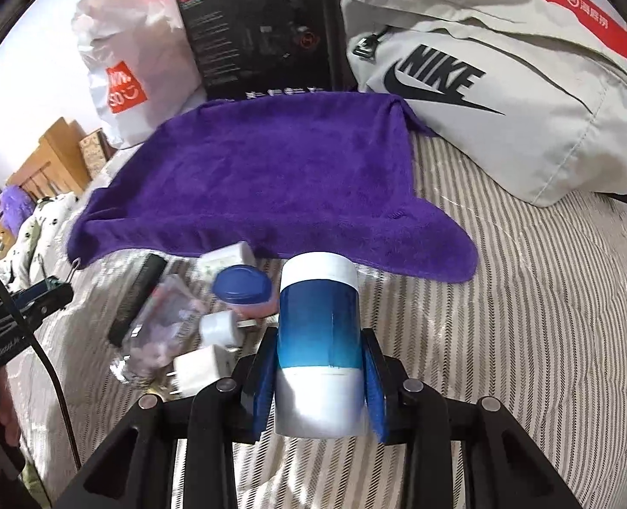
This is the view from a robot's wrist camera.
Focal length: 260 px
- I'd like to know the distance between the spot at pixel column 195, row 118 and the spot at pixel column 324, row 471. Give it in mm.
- ~402 mm.
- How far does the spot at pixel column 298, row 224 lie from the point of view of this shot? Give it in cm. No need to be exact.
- ~16 cm.
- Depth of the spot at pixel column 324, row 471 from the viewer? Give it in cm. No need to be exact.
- ~11 cm.
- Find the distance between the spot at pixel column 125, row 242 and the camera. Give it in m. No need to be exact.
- ~0.22 m.
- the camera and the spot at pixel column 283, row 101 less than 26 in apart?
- Yes.
